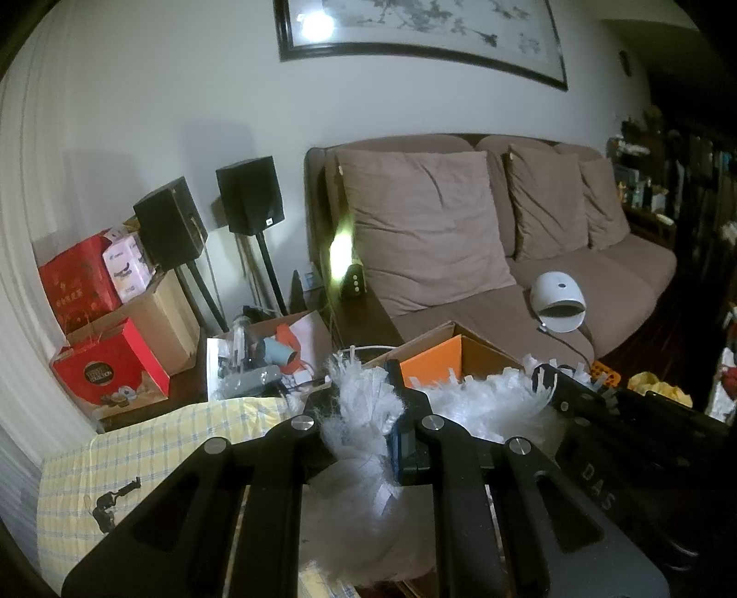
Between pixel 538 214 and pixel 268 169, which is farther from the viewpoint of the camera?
pixel 538 214

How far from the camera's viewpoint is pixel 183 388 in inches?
25.21

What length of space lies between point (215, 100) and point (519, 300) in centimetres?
122.7

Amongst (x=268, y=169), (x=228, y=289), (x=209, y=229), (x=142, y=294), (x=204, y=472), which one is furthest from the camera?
(x=228, y=289)

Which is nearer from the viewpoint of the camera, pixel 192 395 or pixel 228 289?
pixel 192 395

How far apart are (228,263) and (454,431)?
109.0 centimetres

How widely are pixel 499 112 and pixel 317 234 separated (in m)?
1.070

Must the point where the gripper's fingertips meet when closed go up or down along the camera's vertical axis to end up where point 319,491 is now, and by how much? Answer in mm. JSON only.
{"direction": "down", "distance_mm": 19}

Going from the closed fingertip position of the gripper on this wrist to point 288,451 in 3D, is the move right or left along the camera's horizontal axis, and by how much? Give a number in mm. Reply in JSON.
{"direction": "left", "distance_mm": 20}

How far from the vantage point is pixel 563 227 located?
993 millimetres

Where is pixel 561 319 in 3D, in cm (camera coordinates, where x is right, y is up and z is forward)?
(55.4, -6.6, 67.0)

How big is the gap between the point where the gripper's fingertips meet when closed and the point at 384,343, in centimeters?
37.1

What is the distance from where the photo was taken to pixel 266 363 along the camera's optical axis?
2.154ft

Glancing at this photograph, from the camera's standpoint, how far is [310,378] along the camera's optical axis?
668mm

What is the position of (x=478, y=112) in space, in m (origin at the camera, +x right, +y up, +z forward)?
(0.517, 0.847, 1.039)

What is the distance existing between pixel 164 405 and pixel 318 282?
0.615 metres

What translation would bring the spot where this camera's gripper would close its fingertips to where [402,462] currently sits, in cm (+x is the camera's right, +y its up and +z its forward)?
(1.0, -1.0, -6.4)

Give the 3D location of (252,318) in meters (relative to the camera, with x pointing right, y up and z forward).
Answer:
(-0.397, -0.077, 0.940)

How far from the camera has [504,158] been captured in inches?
37.25

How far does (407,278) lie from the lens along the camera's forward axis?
79.1cm

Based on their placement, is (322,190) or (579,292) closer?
(579,292)

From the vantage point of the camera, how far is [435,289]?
80.7 centimetres

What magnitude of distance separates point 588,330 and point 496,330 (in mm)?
317

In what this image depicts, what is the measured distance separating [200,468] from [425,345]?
34.2 centimetres

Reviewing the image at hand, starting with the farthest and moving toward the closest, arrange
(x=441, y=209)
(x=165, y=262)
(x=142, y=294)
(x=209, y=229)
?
(x=209, y=229), (x=441, y=209), (x=165, y=262), (x=142, y=294)

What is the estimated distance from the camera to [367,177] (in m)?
0.787

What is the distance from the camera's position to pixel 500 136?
100.0 centimetres
